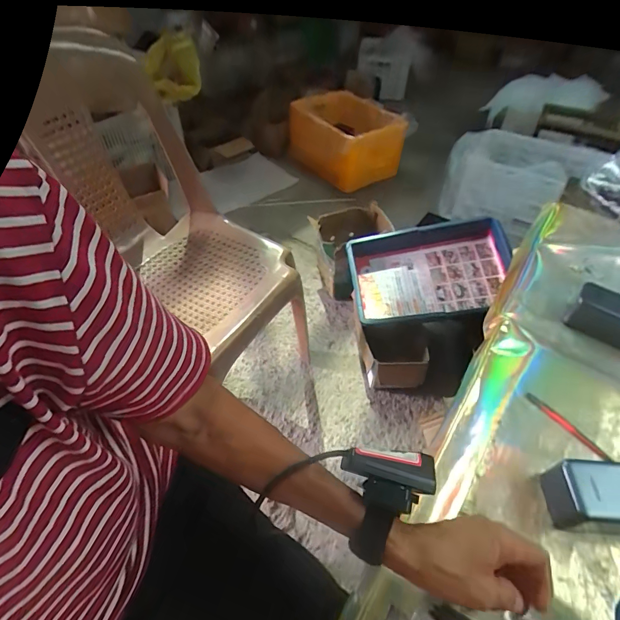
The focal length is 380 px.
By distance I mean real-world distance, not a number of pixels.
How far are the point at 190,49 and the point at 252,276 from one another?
0.957 m

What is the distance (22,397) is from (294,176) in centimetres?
160.8

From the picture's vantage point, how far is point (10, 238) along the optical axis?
164mm

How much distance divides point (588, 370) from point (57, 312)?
578 mm

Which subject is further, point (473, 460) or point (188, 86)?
point (188, 86)

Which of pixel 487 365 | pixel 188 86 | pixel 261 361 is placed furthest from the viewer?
pixel 188 86

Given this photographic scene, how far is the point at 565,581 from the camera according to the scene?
0.337 m

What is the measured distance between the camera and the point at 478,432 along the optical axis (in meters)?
0.424

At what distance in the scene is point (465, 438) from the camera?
42.7 centimetres

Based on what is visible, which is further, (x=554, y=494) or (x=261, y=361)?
(x=261, y=361)

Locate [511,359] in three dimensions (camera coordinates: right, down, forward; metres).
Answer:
(0.265, 0.065, 0.495)

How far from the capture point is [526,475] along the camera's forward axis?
0.396 meters

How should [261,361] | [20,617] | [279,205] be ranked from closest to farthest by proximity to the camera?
[20,617] → [261,361] → [279,205]

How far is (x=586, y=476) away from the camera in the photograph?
1.145 feet

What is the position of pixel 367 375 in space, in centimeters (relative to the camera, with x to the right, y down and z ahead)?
(15.7, 17.9, 102.9)

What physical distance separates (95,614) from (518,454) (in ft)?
1.375

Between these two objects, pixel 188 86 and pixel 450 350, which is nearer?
pixel 450 350

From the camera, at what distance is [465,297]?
1.017 metres

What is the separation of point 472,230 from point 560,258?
0.400 m

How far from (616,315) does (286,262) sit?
564 mm

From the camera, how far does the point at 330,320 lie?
48.36 inches

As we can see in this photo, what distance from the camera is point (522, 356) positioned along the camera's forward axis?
494mm

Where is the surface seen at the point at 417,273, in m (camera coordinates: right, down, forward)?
(0.306, -0.103, 1.067)
